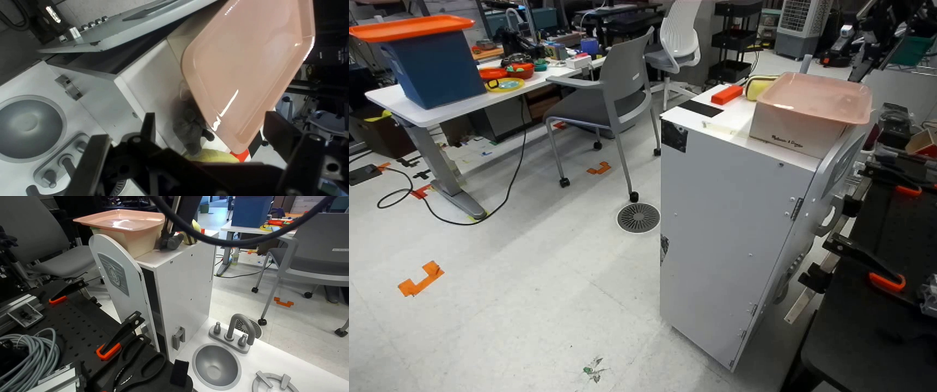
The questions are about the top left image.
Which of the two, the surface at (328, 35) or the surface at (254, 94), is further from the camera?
The surface at (328, 35)
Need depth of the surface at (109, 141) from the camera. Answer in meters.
0.113 m
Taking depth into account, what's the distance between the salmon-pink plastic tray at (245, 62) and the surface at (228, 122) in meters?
0.067 m
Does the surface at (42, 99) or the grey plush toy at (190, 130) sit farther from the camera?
The surface at (42, 99)
